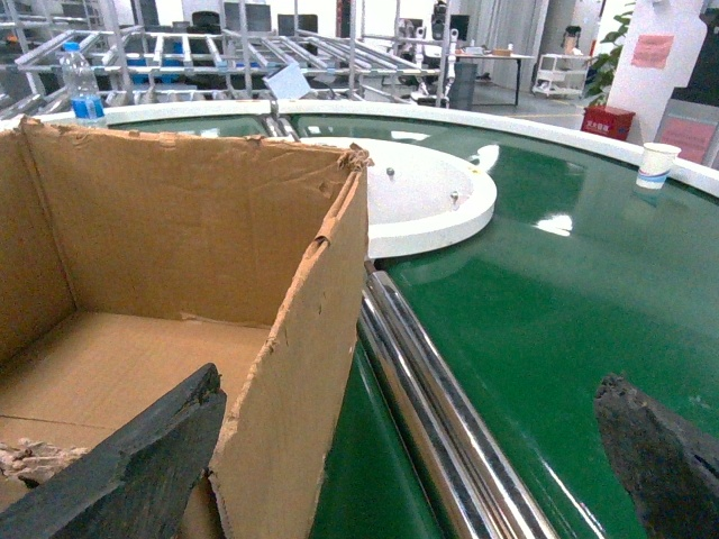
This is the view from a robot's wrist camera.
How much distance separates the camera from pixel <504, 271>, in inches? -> That's 25.2 in.
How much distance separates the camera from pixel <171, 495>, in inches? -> That's 3.1 in.
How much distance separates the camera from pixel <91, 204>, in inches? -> That's 16.4 in.
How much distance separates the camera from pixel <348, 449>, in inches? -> That's 14.5 in.
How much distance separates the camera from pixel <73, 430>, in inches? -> That's 13.7 in.
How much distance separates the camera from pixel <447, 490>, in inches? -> That's 13.1 in.
